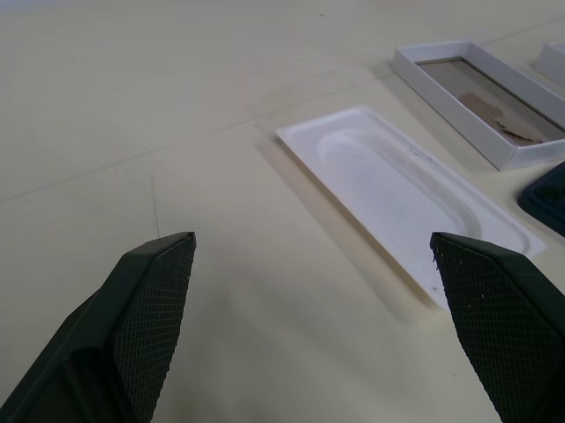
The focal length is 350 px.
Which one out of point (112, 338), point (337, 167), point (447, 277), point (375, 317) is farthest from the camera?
point (337, 167)

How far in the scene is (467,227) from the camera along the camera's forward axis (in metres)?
0.21

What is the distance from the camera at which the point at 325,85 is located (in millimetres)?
307

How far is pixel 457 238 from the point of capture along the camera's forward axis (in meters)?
0.09

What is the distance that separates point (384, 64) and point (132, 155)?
251 mm

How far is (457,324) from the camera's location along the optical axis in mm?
88

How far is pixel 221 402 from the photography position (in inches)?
4.41

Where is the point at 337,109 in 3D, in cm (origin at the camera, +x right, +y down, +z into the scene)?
(4.5, -8.4, 28.2)

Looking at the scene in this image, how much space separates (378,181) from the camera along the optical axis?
9.02 inches

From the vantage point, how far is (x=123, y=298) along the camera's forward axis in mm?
63

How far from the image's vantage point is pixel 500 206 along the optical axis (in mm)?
221

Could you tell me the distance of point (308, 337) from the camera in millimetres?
153

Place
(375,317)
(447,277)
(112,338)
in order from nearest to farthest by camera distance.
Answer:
(112,338)
(447,277)
(375,317)

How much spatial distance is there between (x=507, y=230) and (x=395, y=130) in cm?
10.4

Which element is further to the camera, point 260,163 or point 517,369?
point 260,163

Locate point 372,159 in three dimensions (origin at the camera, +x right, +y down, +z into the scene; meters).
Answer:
(0.063, -0.037, 0.242)

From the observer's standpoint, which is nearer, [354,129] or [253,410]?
[253,410]

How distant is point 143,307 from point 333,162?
7.51 inches

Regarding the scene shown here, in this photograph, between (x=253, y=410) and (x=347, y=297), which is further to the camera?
(x=347, y=297)

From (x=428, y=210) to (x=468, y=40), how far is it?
282 mm

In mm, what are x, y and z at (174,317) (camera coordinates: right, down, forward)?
(-27, 26, 85)

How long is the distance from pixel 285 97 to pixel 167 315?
9.71 inches

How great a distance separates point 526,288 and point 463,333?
2.5 cm
